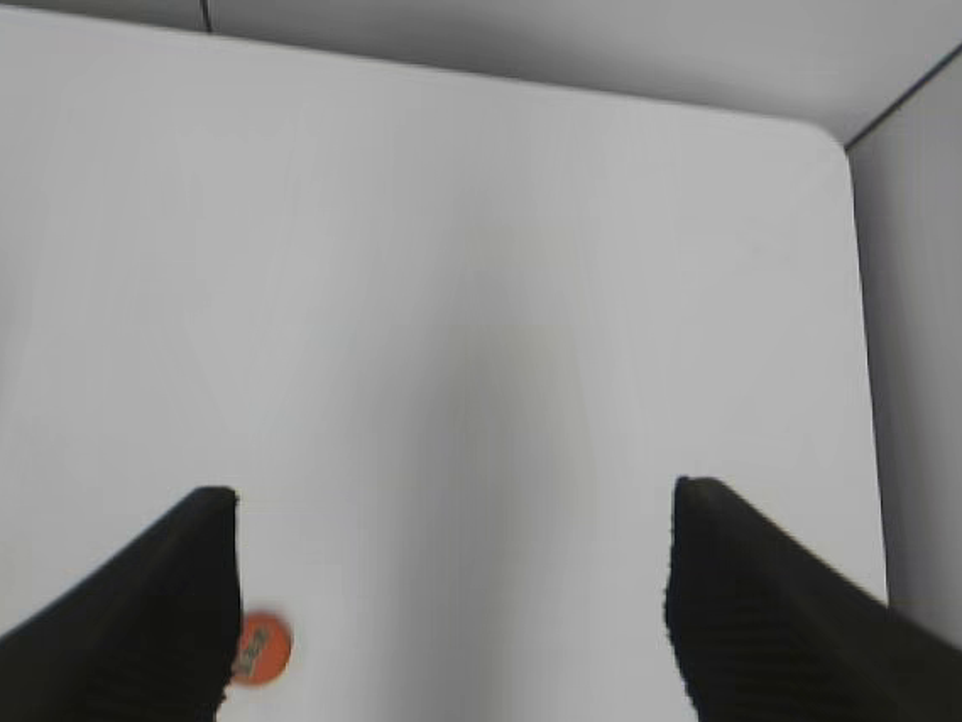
1. Before grasping the small orange cap, what lateral and vertical alignment move is needed in cm?
Move 8.2 cm to the left and 18.4 cm down to align with the small orange cap.
2. How much approach distance remains between the fingertips and the small orange cap in cm?
About 18.0 cm along the axis.
